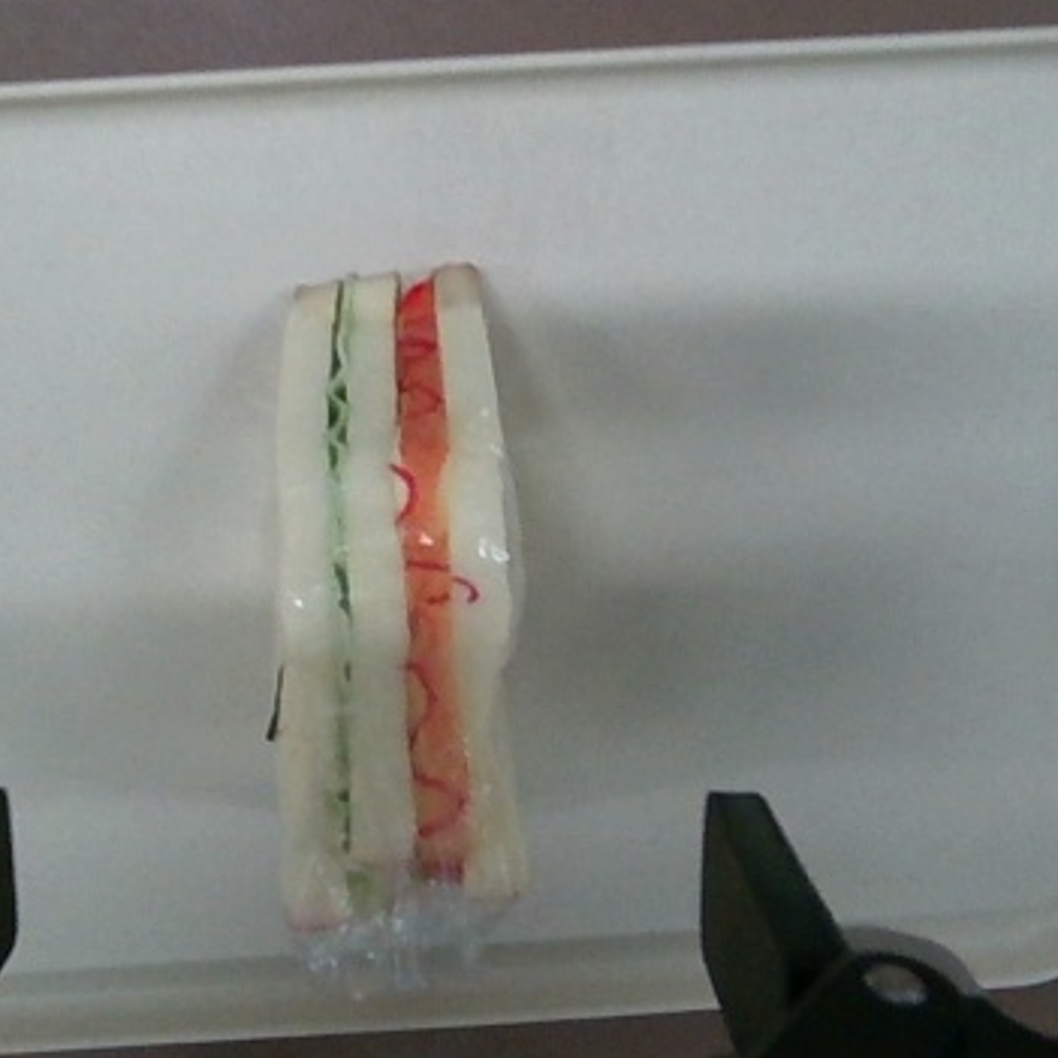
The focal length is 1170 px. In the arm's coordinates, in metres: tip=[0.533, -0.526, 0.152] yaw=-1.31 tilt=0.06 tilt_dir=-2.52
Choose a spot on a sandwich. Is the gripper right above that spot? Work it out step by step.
Sandwich: pixel (396, 613)
Where the gripper would land: (383, 608)
Offset right in the picture ≈ 0.002 m
Offset up in the picture ≈ -0.001 m
Picture right, in the arm's axes = (cos(yaw), sin(yaw)) = (cos(-1.31), sin(-1.31)) = (0.258, -0.966)
Picture up, in the arm's axes = (-sin(yaw), cos(yaw)) = (0.966, 0.258)
Move = offset right × picture right + offset up × picture up = 0.002 × (0.258, -0.966) + (-0.001) × (0.966, 0.258) = (0.000, -0.002) m
Target = tip + move = (0.533, -0.526) + (0.000, -0.002) = (0.533, -0.528) m
Length of the move = √(0.000² + (-0.002)²) = 0.002 m
Lined up (within 0.02 m)? 0.002 < 0.02, so yes
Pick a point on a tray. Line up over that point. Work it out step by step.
Tray: pixel (839, 477)
Where the gripper would land: (383, 608)
Offset right in the picture ≈ 0.118 m
Offset up in the picture ≈ 0.007 m
Picture right, in the arm's axes = (cos(yaw), sin(yaw)) = (cos(-1.31), sin(-1.31)) = (0.258, -0.966)
Picture up, in the arm's axes = (-sin(yaw), cos(yaw)) = (0.966, 0.258)
Move = offset right × picture right + offset up × picture up = 0.118 × (0.258, -0.966) + 0.007 × (0.966, 0.258) = (0.037, -0.112) m
Target = tip + move = (0.533, -0.526) + (0.037, -0.112) = (0.570, -0.638) m
Length of the move = √(0.037² + (-0.112)²) = 0.118 m
Lined up before the move (within 0.02 m)? 0.118 ≥ 0.02, so no
